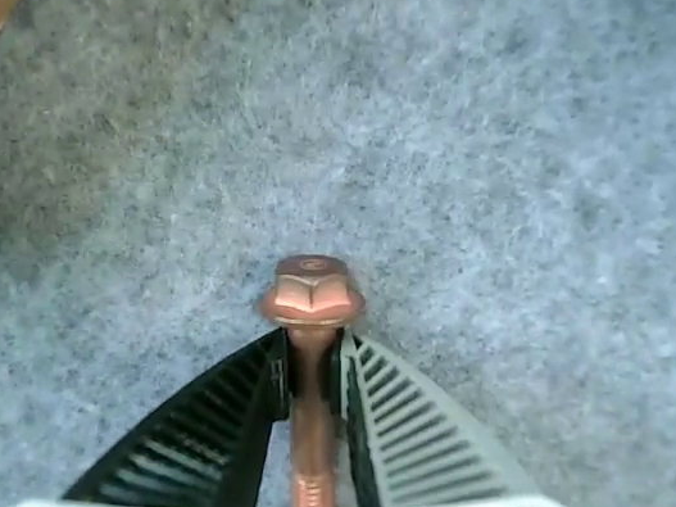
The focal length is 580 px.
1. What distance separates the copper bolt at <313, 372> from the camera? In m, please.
Roughly 0.114 m
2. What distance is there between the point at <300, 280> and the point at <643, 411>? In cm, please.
Roughly 7.2 cm
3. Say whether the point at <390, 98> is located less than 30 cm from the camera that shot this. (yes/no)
Yes
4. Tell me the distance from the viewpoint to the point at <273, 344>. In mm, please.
Roughly 113 mm
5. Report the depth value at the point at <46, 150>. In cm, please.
Roughly 12.0 cm
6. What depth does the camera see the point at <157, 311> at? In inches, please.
Roughly 4.9 in
